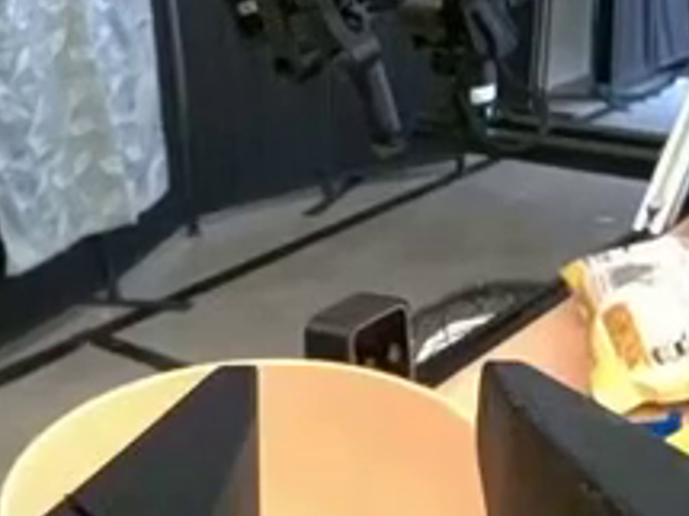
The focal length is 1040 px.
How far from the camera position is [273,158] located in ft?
11.231

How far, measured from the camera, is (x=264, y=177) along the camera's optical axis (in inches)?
134.67

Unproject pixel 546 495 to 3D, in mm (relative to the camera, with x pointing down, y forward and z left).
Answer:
(21, 94, -18)

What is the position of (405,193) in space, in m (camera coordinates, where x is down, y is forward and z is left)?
(-0.224, 3.629, -0.205)

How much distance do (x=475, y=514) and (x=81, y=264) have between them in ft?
8.680

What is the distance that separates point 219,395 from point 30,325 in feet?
8.957

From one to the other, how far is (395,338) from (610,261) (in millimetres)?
140

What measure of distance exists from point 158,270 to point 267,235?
39.2 cm

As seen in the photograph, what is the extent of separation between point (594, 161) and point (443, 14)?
183 mm

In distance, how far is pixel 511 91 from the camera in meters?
0.951

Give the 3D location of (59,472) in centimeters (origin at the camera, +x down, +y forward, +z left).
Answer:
(6.9, 33.2, 9.2)

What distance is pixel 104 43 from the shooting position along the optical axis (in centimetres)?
276.1

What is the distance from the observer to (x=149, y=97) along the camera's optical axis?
295.1cm

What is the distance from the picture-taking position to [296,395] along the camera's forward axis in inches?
14.66

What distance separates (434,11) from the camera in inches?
35.83

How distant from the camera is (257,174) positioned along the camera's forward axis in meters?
3.398

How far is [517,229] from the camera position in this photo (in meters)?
3.257
